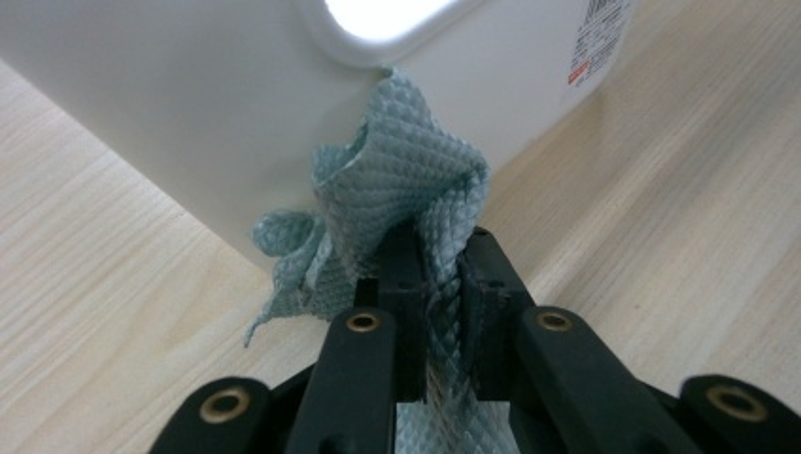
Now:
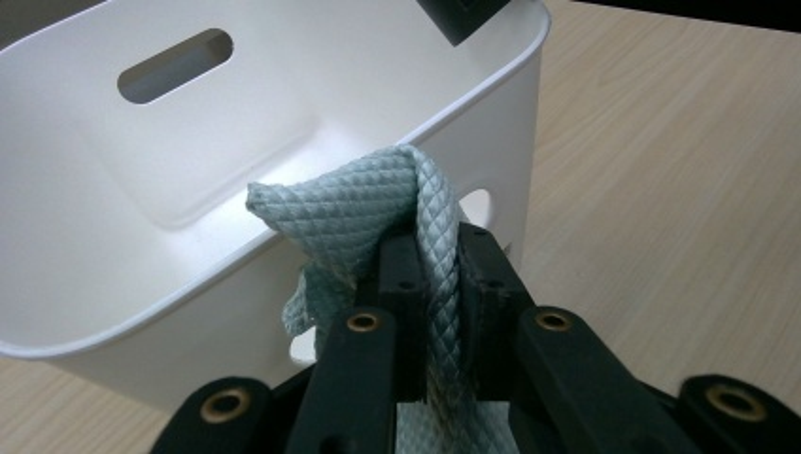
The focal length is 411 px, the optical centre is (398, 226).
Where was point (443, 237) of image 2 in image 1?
moved
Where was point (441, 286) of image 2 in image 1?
moved
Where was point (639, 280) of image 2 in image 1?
[767, 75]
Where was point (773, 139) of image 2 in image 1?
out of view
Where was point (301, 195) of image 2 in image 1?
moved
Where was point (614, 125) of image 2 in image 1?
out of view
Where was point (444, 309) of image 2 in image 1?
moved
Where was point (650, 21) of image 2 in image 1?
out of view
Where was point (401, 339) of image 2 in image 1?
on the gripper
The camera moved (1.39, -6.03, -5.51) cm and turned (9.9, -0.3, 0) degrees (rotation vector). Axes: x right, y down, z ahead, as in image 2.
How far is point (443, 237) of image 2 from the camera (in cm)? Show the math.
Same point in image 1: it moved, so can't triangulate
Estimated depth ≈ 9.4 cm
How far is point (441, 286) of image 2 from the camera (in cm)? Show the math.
Same point in image 1: it moved, so can't triangulate
Estimated depth ≈ 9.0 cm
